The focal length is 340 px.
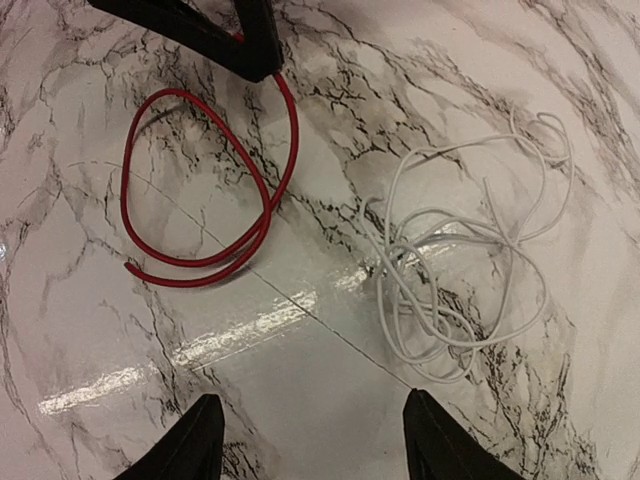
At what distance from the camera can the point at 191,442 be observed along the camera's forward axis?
0.223 ft

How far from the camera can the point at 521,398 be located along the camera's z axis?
12.4 centimetres

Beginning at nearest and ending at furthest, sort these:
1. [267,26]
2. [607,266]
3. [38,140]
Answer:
[267,26], [607,266], [38,140]

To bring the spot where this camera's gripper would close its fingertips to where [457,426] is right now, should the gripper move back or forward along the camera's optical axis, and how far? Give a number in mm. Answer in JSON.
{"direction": "back", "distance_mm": 23}

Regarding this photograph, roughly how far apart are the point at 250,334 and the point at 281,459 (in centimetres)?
5.7

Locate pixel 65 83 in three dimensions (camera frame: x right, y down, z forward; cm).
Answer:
(-16.8, -10.5, 17.8)

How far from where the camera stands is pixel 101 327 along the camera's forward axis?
14.3cm

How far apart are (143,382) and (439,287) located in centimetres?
13.9

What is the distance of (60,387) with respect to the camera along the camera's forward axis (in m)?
0.138

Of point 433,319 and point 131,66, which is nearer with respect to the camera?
point 433,319

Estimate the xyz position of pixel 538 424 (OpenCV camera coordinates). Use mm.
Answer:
(106, 87, 121)

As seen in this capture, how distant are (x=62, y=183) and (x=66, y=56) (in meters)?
0.110

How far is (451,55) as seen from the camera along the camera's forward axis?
0.525 ft

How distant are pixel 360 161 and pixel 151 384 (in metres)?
0.139

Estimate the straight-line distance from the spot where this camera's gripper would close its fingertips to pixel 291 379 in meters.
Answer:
0.042

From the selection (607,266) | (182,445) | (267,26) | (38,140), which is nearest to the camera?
(182,445)

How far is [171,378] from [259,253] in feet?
0.229

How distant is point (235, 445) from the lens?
0.129 meters

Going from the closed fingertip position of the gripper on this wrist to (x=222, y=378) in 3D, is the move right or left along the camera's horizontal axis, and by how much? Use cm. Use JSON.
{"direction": "left", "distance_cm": 3.9}

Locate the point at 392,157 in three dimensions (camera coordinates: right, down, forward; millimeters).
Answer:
(36, -36, 150)

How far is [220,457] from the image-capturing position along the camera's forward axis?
87 millimetres

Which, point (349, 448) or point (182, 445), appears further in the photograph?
point (349, 448)

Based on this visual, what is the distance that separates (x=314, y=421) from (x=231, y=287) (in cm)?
6.7

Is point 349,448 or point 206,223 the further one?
point 206,223

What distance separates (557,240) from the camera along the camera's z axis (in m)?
0.137

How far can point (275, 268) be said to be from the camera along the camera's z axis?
5.65 inches

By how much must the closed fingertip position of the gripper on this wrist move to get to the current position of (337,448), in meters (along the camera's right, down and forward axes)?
(0.010, 0.037, 0.033)
